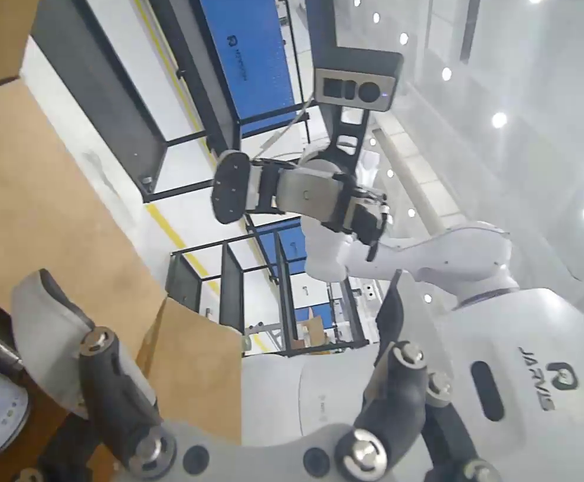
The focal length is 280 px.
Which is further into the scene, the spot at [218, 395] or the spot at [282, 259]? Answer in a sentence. Of the spot at [218, 395] and the spot at [282, 259], the more remote from the camera is the spot at [282, 259].
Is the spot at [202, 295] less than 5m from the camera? Yes.
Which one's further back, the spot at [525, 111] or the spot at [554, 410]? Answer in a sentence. Between the spot at [525, 111] and the spot at [554, 410], the object deeper in the scene is the spot at [525, 111].
